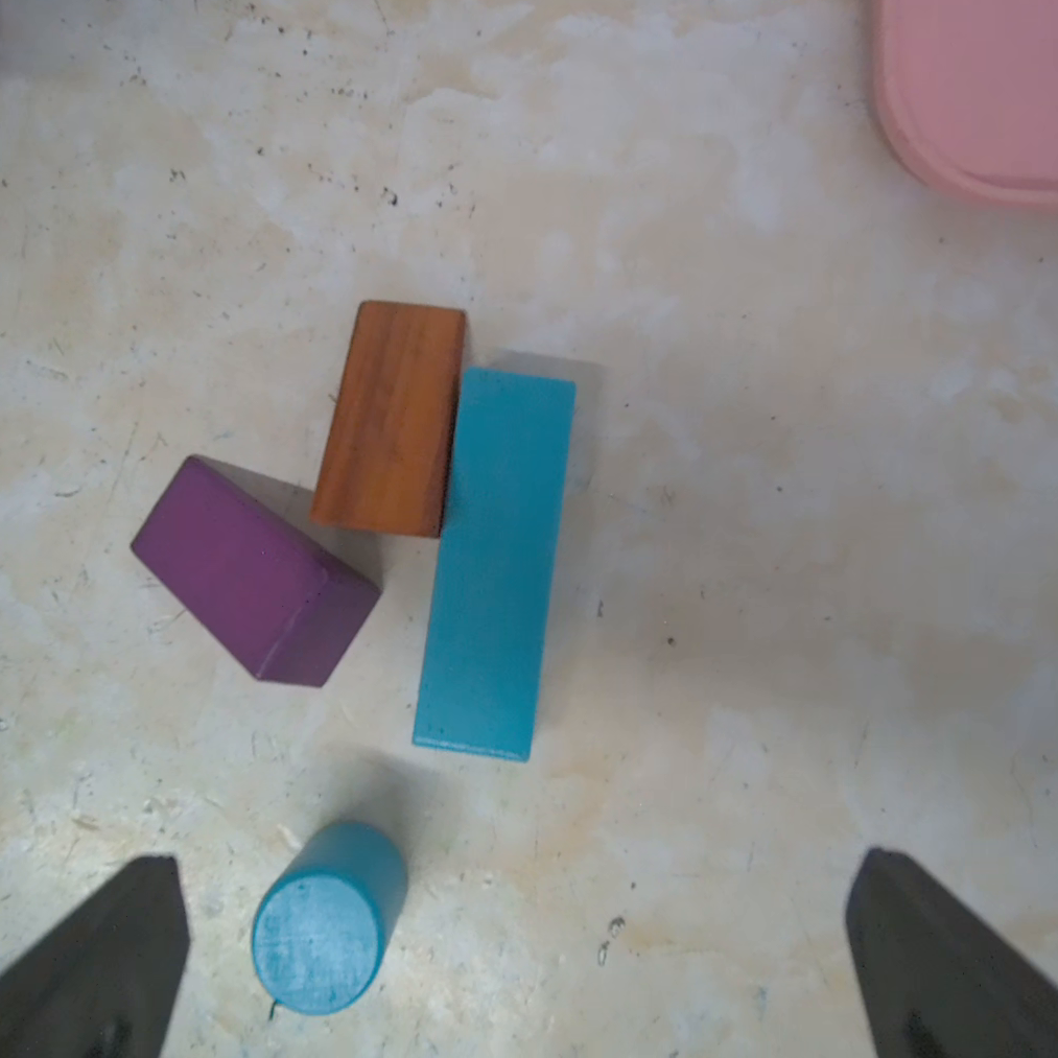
**Question:** Suppose the camera were aimed squarely at the blue cylinder at <331, 908>. Which way, left or right, should it pan to center the teal bar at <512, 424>?
Options: left | right
**Answer:** right

**Question:** Which way would a fan aimed from the blue cylinder at <331, 908> at the teal bar push the air, left or right as seen by the camera?
Options: left | right
**Answer:** right

